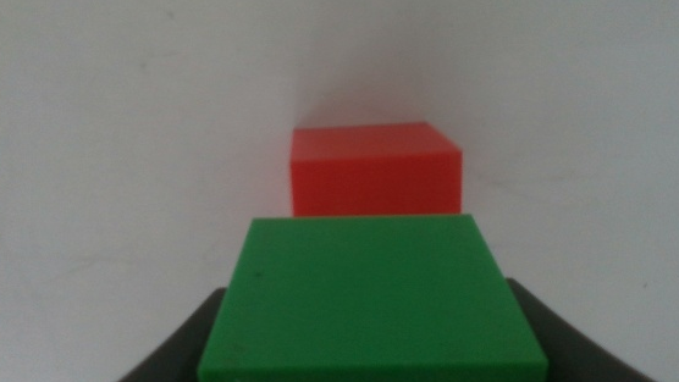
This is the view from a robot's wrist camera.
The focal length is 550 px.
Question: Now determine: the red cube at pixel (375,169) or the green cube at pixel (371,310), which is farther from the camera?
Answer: The red cube.

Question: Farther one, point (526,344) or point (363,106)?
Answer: Point (363,106).

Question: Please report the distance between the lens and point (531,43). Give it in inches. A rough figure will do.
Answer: 8 inches.

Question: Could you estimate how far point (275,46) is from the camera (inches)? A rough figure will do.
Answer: 8 inches.

